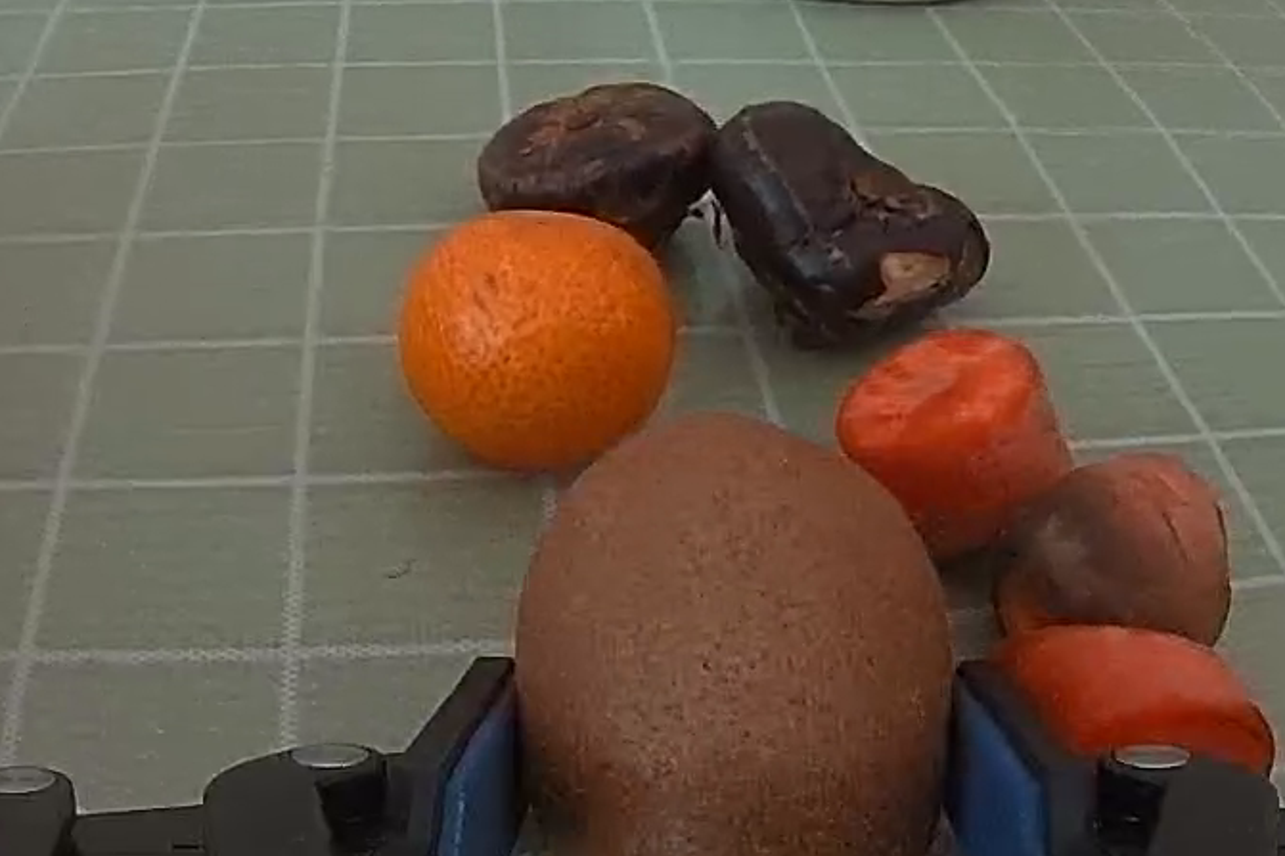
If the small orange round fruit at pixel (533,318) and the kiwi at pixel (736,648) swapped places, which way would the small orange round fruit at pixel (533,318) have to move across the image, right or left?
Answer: right
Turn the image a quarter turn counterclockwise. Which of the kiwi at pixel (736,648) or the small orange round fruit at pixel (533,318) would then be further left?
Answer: the small orange round fruit
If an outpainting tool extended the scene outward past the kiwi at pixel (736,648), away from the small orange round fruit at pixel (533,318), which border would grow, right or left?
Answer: right
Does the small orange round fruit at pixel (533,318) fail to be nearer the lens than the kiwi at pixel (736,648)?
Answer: yes
